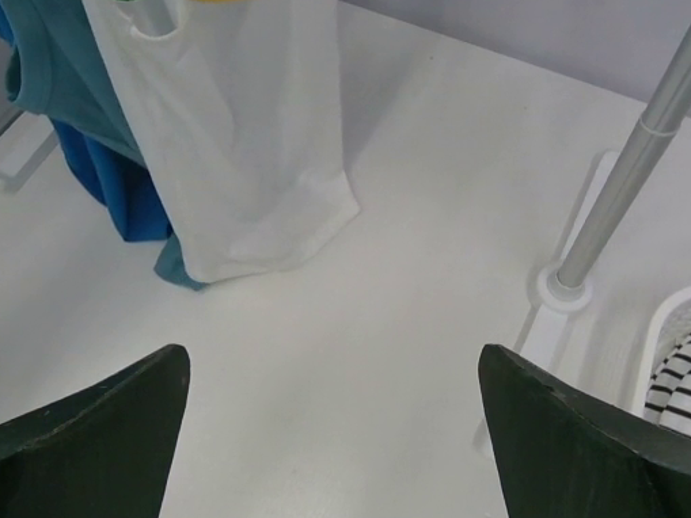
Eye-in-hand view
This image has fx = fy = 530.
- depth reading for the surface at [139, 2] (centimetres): 32.1
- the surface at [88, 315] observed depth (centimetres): 55.9
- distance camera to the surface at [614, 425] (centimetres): 9.0
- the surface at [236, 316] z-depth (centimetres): 55.2
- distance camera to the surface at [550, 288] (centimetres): 52.2
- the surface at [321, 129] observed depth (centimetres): 56.5
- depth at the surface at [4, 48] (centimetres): 71.0
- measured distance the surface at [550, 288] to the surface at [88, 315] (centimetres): 47.7
